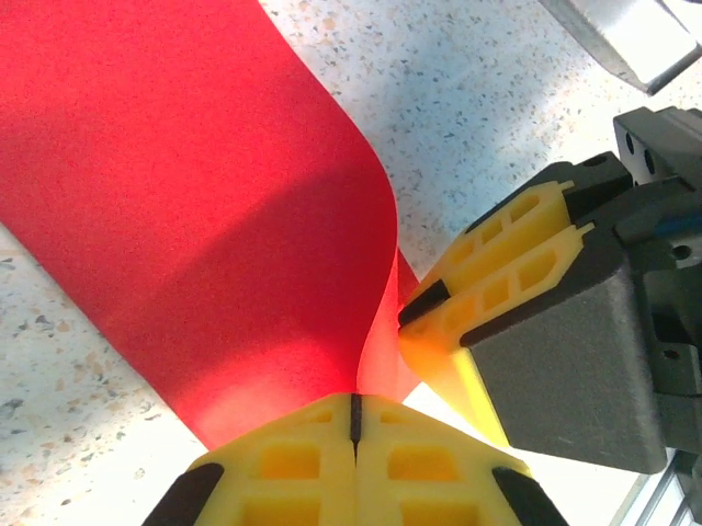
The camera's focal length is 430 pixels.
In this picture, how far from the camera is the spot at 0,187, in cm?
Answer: 10.4 centimeters
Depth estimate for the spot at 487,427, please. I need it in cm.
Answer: 11.0 centimeters
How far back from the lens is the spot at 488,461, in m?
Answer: 0.063 meters
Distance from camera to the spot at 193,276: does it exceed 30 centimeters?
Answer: No
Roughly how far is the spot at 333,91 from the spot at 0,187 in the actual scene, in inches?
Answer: 4.0 inches
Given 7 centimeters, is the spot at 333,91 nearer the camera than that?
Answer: No
